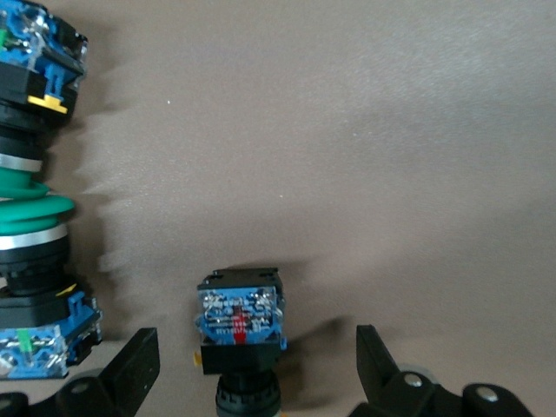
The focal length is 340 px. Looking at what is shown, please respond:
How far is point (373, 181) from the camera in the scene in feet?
0.508

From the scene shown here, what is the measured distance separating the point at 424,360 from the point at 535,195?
93 mm

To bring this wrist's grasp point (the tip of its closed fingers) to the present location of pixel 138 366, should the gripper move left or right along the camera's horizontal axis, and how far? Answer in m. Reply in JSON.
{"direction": "left", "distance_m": 0.043}

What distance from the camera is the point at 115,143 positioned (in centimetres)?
15.9

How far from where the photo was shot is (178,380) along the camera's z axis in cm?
17.1

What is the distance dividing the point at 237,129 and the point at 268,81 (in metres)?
0.026

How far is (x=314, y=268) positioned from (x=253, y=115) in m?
0.077

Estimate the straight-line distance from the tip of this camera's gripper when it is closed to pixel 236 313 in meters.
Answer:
0.033

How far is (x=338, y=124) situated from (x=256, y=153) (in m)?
0.039

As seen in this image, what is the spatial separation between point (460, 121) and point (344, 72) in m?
0.056

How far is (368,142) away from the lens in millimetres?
153

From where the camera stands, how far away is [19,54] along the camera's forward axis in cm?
12.8

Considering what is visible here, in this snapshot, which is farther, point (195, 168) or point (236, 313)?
point (195, 168)

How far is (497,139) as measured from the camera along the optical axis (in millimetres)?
150

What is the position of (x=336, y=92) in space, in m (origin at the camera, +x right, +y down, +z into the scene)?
(0.025, -0.053, 0.151)

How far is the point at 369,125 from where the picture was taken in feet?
0.499

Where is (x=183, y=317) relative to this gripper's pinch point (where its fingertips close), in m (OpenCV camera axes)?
(-0.037, -0.006, 0.003)

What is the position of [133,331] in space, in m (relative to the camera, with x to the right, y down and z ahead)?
(-0.074, 0.062, 0.169)

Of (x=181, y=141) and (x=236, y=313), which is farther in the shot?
(x=181, y=141)

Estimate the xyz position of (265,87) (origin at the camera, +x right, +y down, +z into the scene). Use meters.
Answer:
(-0.007, -0.055, 0.152)

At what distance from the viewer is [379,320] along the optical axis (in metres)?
0.162

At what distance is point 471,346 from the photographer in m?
0.161

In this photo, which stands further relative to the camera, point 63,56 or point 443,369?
point 443,369

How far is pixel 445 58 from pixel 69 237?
0.196 m

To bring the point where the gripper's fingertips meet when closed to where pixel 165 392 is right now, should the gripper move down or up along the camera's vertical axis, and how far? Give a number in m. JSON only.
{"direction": "down", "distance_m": 0.034}
